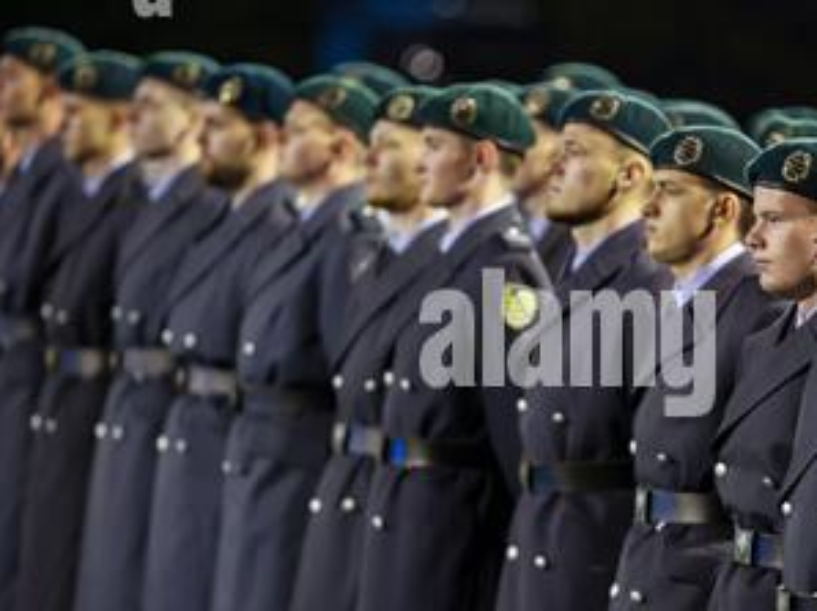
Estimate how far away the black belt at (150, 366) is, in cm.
1315.6
